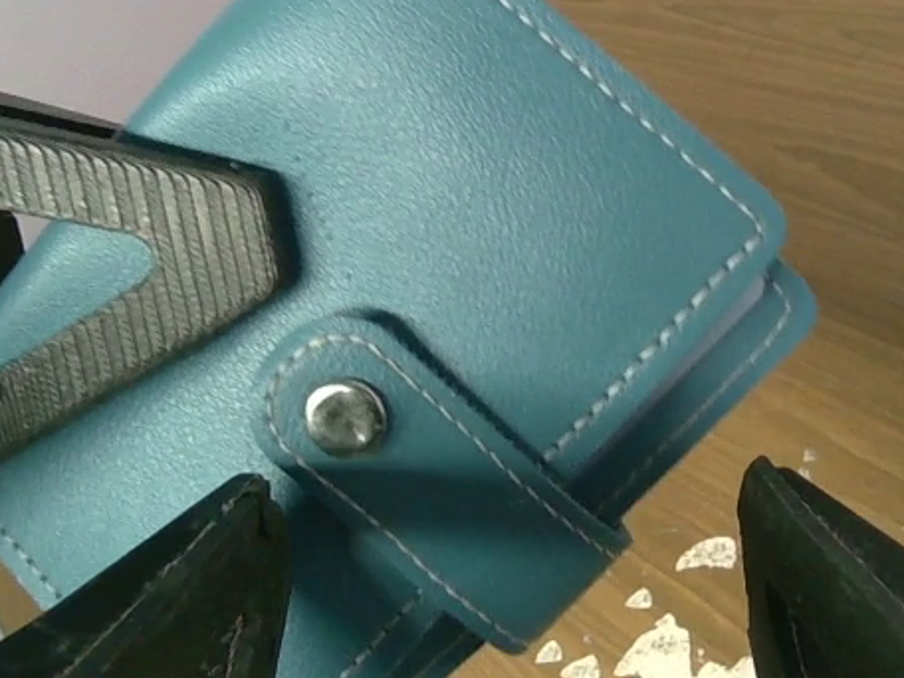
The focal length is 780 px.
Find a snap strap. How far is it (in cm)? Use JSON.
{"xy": [439, 492], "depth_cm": 9.5}
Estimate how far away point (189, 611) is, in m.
0.073
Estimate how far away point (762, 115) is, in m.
0.454
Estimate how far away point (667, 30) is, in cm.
52.7
